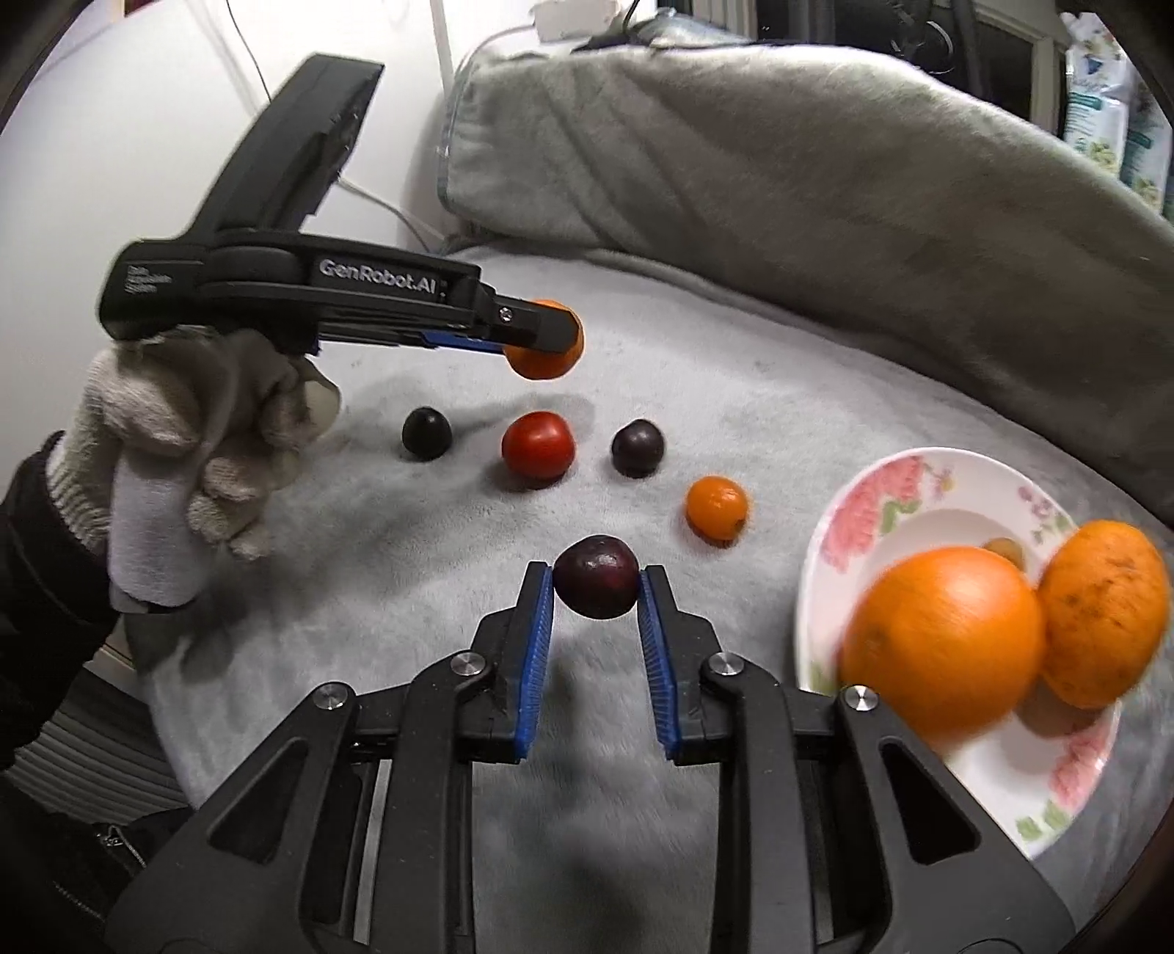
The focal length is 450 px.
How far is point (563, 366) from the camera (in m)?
0.195
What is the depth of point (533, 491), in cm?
20.4
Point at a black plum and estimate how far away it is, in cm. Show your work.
Position in the image: (426, 434)
Endpoints: (427, 406), (427, 461)
Size in the image = 461 - 406 = 55 px
Real size ≈ 2.8 cm
Depth = focal length · real size / size in the image = 450 · 2.8 / 55 = 22.9 cm
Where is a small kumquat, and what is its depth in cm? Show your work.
Position in the image: (717, 507)
Endpoints: (688, 490), (744, 527)
Size in the image = √((744 - 688)² + (527 - 490)²) = 67 px
Real size ≈ 2.7 cm
Depth = focal length · real size / size in the image = 450 · 2.7 / 67 = 18.1 cm
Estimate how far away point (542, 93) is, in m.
0.282
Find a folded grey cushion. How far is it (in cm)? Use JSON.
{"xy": [808, 184], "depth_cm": 21.1}
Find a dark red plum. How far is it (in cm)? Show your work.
Position in the image: (596, 577)
Endpoints: (596, 535), (596, 619)
Size in the image = 619 - 535 = 84 px
Real size ≈ 2.3 cm
Depth = focal length · real size / size in the image = 450 · 2.3 / 84 = 12.3 cm
